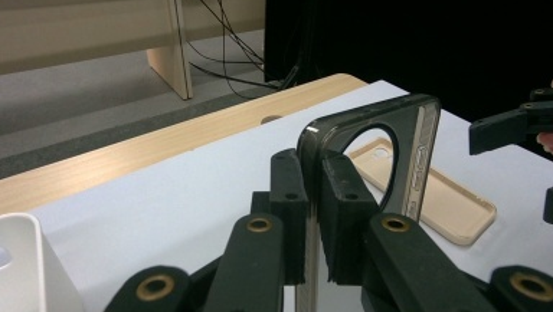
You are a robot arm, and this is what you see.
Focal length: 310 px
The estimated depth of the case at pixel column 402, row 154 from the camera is thirteen centimetres.
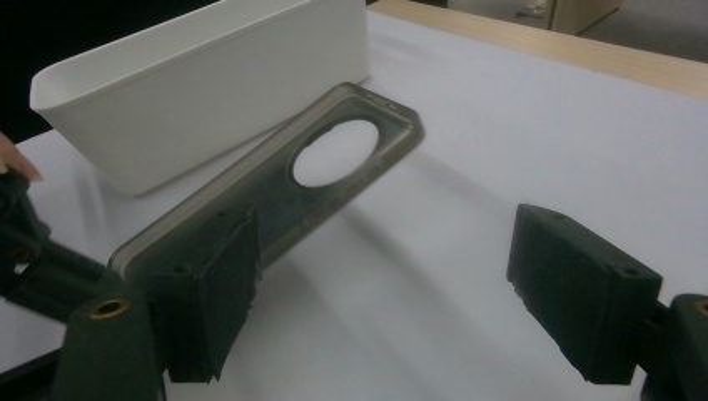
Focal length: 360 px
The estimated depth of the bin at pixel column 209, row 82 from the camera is twenty-eight centimetres.
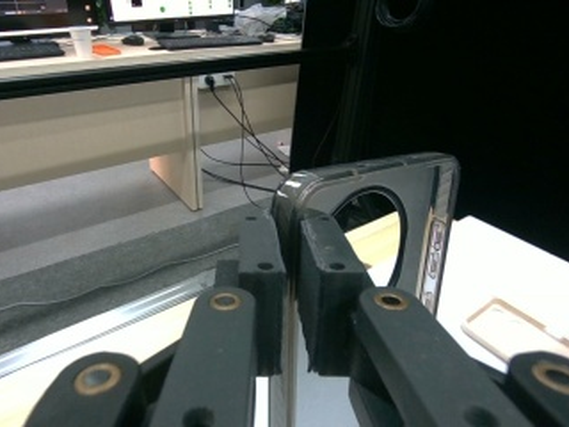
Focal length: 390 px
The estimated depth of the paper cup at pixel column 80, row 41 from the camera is one hundred thirty centimetres.
